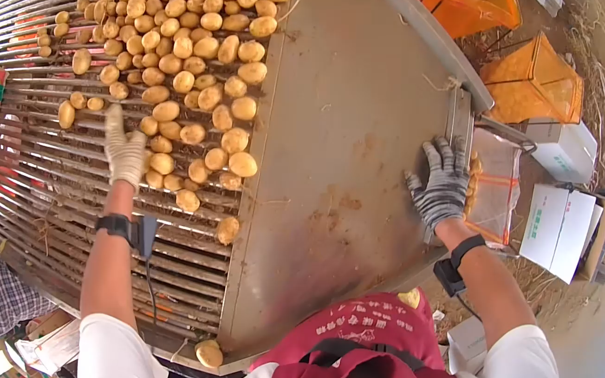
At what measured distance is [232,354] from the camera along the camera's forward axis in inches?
19.92

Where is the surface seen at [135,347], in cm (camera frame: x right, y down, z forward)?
(-18.0, 18.8, 24.7)

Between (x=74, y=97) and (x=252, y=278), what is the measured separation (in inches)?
20.65

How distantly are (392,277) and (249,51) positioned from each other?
1.611 feet

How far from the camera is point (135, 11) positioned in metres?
0.388

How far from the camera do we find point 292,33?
0.461 metres

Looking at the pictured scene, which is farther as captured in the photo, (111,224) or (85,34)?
(85,34)

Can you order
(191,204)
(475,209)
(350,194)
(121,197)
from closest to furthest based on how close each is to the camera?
(121,197), (191,204), (350,194), (475,209)

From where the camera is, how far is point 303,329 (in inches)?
16.60

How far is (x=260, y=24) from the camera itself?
16.79 inches

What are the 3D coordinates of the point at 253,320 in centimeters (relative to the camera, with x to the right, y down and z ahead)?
(-8.8, 26.4, 52.1)

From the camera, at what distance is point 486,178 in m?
0.745

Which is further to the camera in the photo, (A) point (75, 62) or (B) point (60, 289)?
(B) point (60, 289)

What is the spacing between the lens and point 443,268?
419 mm

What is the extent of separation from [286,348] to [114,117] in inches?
19.37

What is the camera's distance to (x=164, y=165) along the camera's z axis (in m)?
0.454

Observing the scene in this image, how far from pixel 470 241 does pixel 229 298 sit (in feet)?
1.433

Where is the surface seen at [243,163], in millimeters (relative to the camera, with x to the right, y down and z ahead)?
(-94, -41, 449)

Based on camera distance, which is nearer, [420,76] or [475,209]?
[420,76]

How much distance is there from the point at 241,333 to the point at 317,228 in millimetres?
270

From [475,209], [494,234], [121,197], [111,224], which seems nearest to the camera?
[111,224]

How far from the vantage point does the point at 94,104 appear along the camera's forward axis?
44.5cm

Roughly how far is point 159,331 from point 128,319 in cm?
28.5
